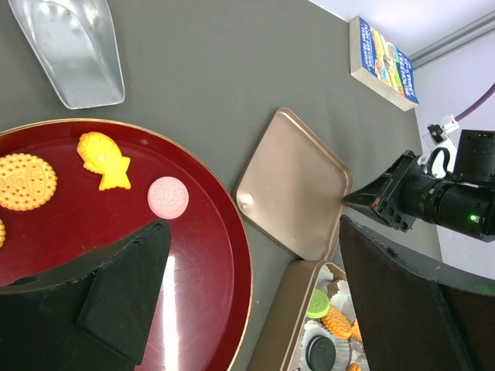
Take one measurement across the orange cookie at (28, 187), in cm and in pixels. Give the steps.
True span ~ 4.7 cm
Edges: (28, 154), (28, 209)
Span in pixels = 209 - 154 = 55 px
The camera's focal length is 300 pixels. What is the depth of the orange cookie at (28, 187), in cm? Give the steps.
Distance = focal length * true span / span in pixels = 300 * 4.7 / 55 = 25.6 cm
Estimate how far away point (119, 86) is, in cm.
30.2
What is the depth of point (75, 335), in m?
0.074
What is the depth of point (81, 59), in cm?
30.3
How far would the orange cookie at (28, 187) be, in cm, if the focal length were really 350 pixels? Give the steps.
Distance = focal length * true span / span in pixels = 350 * 4.7 / 55 = 29.9 cm
